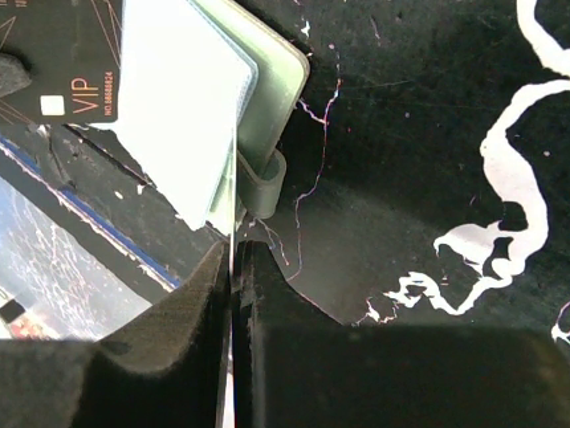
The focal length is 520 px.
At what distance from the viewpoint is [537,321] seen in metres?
0.150

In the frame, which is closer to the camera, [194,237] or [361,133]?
[361,133]

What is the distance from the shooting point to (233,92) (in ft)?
0.513

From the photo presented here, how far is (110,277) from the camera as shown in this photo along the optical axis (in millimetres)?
373

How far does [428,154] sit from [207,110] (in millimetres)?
74

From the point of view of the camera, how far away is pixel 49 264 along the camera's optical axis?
0.479 meters

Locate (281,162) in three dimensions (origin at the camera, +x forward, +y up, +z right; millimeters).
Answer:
(170, 17, -1)

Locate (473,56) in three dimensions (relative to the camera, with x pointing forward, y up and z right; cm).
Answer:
(11.6, 3.5, 4.2)

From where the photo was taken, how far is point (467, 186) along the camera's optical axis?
137 mm

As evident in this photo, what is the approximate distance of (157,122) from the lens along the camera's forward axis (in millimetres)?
196

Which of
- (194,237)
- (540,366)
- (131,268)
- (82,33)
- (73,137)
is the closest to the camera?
(540,366)

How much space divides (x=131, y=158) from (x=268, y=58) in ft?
0.402

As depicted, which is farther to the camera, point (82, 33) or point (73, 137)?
point (73, 137)

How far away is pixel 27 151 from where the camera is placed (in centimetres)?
33.2

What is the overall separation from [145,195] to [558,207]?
196mm

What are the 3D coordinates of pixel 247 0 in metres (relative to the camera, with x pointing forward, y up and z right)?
(0.145, 0.061, -0.011)

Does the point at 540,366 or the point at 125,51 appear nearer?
the point at 540,366

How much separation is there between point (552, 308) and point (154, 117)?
0.146 metres

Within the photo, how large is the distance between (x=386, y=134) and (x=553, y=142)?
0.042m

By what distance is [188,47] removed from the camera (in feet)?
0.526

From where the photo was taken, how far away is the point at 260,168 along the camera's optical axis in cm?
17.3

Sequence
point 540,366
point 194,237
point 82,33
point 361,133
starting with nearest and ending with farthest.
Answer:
point 540,366 < point 361,133 < point 82,33 < point 194,237
